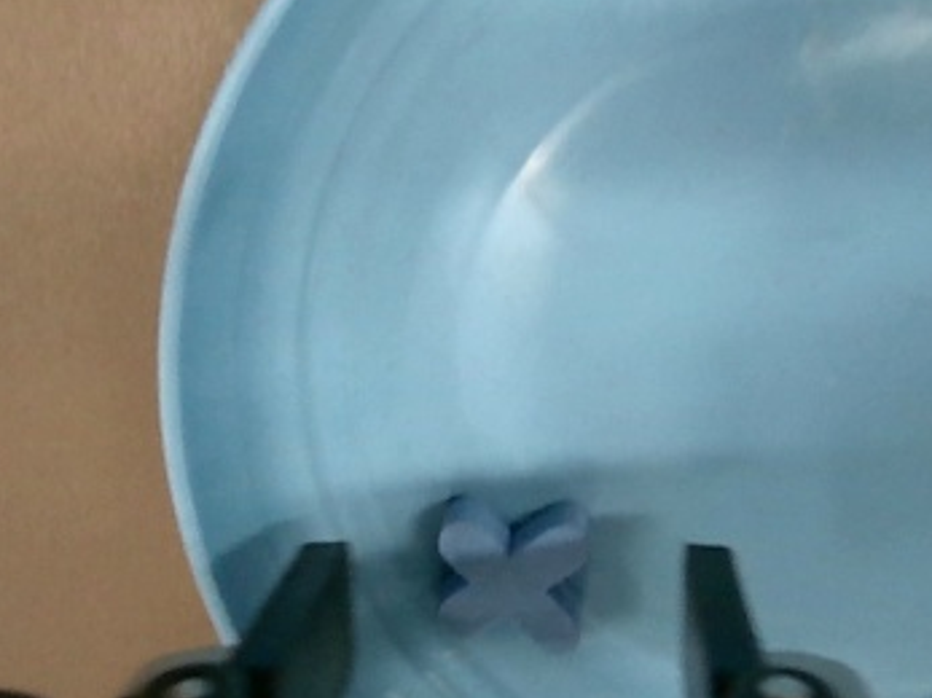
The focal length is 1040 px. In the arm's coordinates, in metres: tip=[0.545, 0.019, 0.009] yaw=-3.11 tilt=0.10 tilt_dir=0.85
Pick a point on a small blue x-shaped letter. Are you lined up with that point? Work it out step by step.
Small blue x-shaped letter: pixel (506, 573)
Where the gripper would land: (516, 618)
Gap right in the picture ≈ -0.002 m
Gap up in the picture ≈ 0.009 m
Picture right, in the arm's axes = (cos(yaw), sin(yaw)) = (cos(-3.11), sin(-3.11)) = (-1.000, -0.032)
Picture up, in the arm's axes = (-sin(yaw), cos(yaw)) = (0.032, -1.000)
Move = gap right × picture right + gap up × picture up = -0.002 × (-1.000, -0.032) + 0.009 × (0.032, -1.000) = (0.002, -0.009) m
New position = tip + move = (0.545, 0.019) + (0.002, -0.009) = (0.547, 0.010) m
Distance to move = √(0.002² + (-0.009)²) = 0.009 m
Lined up (within 0.02 m)? 0.009 < 0.02, so yes
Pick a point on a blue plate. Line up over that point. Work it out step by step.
Blue plate: pixel (842, 135)
Where the gripper would land: (516, 618)
Gap right in the picture ≈ 0.051 m
Gap up in the picture ≈ 0.078 m
Picture right, in the arm's axes = (cos(yaw), sin(yaw)) = (cos(-3.11), sin(-3.11)) = (-1.000, -0.032)
Picture up, in the arm's axes = (-sin(yaw), cos(yaw)) = (0.032, -1.000)
Move = gap right × picture right + gap up × picture up = 0.051 × (-1.000, -0.032) + 0.078 × (0.032, -1.000) = (-0.049, -0.080) m
New position = tip + move = (0.545, 0.019) + (-0.049, -0.080) = (0.496, -0.061) m
Distance to move = √((-0.049)² + (-0.080)²) = 0.094 m
Lined up before moving (within 0.02 m)? 0.094 ≥ 0.02, so no
